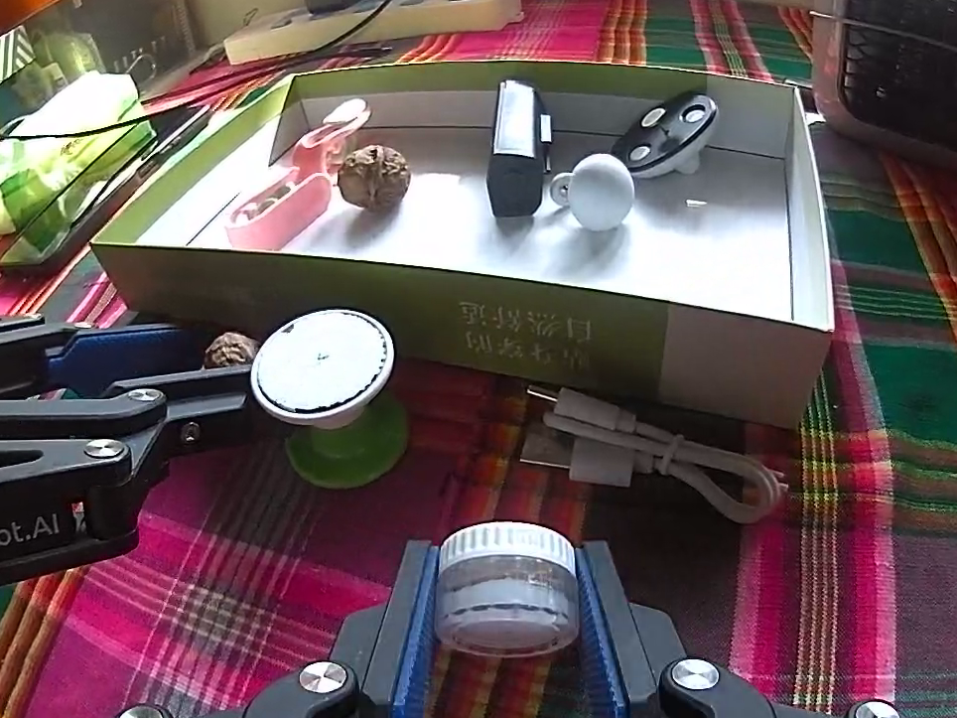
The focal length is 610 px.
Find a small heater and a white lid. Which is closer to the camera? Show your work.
Small heater: pixel (937, 29), depth ≈ 16.7 cm
White lid: pixel (508, 546), depth ≈ 10.7 cm
Depths: 10.7 < 16.7
Closer to the camera: white lid
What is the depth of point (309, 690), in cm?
7.5
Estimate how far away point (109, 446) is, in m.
0.09
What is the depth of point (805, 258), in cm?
16.1
